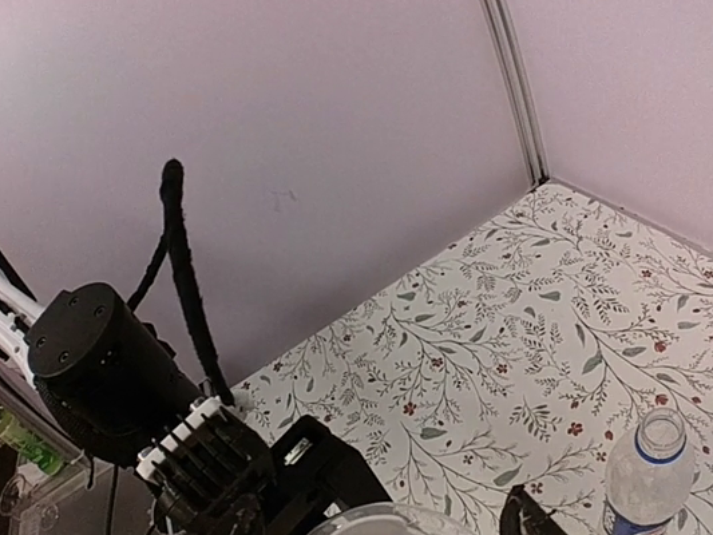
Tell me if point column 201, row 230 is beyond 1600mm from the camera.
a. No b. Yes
a
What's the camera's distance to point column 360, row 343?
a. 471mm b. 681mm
b
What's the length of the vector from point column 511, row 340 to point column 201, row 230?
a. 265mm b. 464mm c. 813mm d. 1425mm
b
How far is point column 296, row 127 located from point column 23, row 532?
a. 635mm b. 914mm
b
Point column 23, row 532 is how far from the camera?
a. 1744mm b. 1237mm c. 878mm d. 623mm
d
